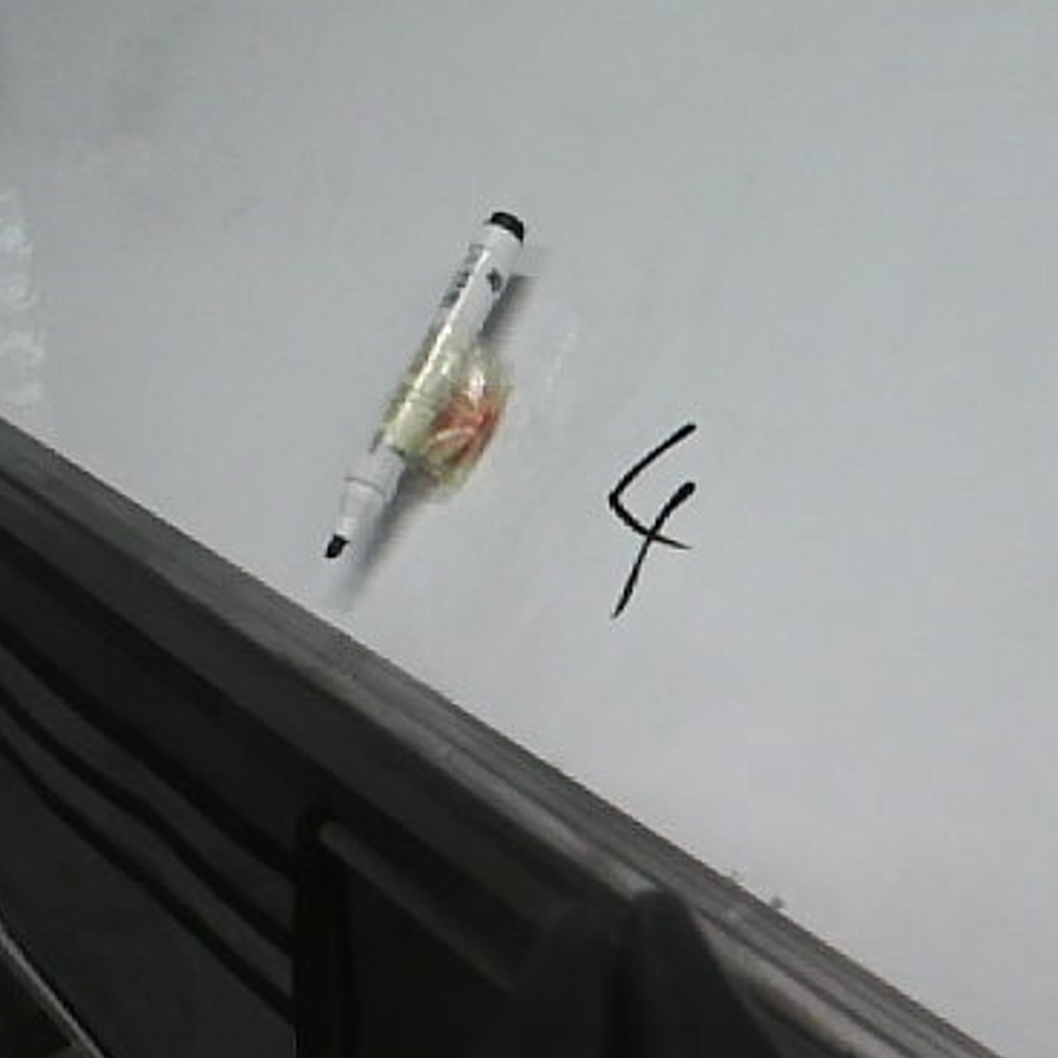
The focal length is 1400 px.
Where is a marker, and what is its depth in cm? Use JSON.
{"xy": [484, 274], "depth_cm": 45.9}
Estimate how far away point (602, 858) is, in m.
0.358
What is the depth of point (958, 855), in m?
0.321
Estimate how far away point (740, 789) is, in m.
0.355
